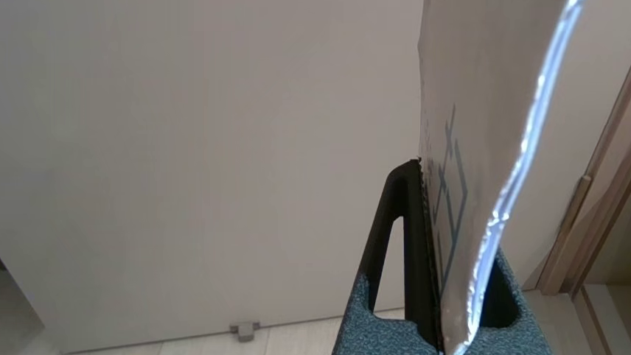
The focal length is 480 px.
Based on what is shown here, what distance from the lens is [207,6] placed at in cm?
52.2

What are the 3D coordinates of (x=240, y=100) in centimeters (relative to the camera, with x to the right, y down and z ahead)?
(-8.7, -9.2, 59.3)

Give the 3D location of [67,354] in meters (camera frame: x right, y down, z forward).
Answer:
(-0.433, 0.313, 0.876)

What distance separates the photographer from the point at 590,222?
772 mm

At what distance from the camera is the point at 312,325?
892mm

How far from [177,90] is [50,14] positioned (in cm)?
13.6

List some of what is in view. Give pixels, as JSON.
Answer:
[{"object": "sign", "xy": [487, 85]}]

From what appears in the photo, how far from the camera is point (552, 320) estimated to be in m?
0.87

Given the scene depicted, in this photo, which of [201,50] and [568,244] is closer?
[201,50]

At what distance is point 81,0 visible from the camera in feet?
1.68

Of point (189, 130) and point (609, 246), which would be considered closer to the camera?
point (189, 130)

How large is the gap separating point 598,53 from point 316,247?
1.624 feet

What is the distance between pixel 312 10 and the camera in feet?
1.74

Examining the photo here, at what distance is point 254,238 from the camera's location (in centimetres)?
74.3

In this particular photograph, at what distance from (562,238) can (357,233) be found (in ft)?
1.27

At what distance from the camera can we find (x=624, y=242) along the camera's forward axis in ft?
2.54

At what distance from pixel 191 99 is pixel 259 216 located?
0.20m
